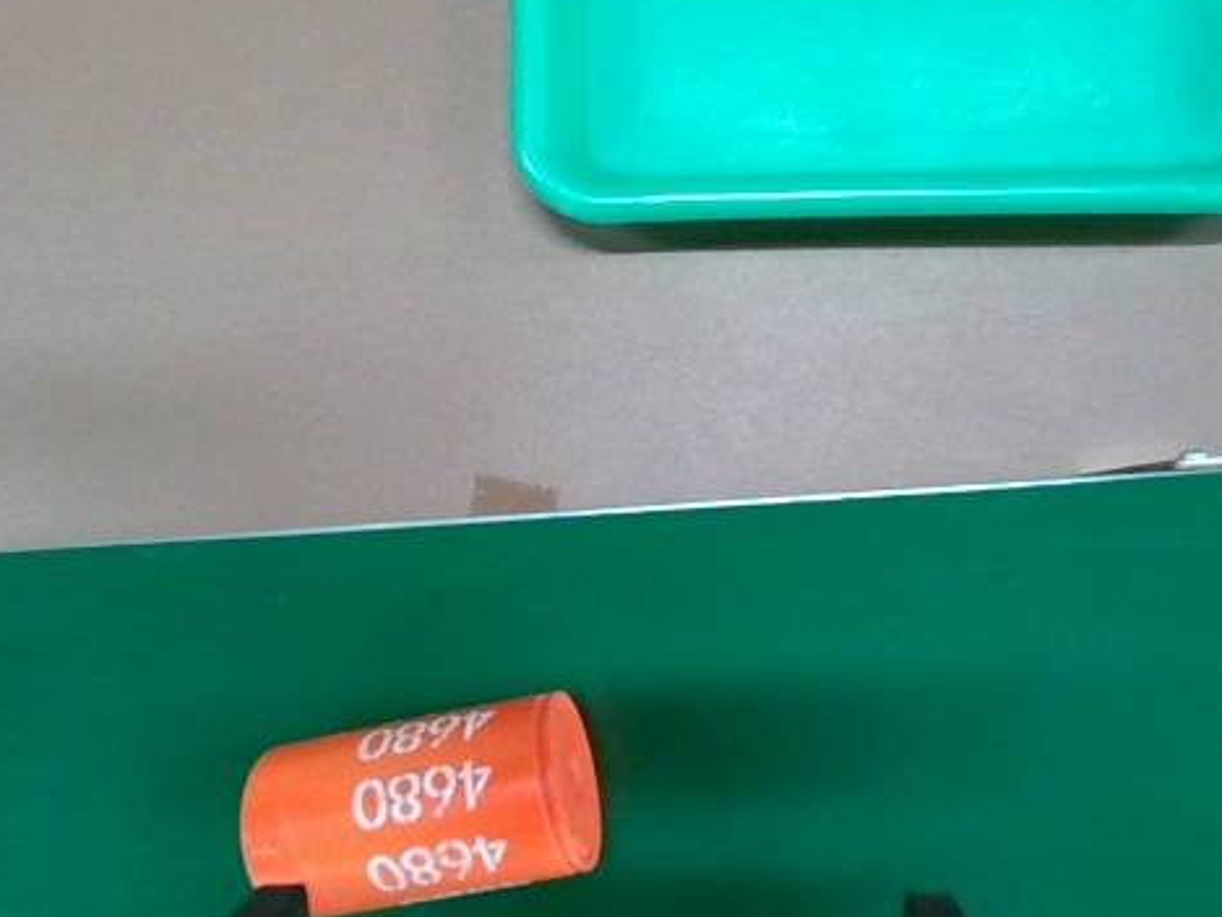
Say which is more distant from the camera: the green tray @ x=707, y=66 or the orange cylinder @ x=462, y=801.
The green tray is the farther one.

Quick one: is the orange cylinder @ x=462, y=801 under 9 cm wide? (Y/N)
Y

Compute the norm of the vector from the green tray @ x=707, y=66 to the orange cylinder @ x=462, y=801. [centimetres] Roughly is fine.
Close to 25 cm.

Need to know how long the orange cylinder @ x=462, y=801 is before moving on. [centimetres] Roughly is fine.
It comes to about 8 cm.

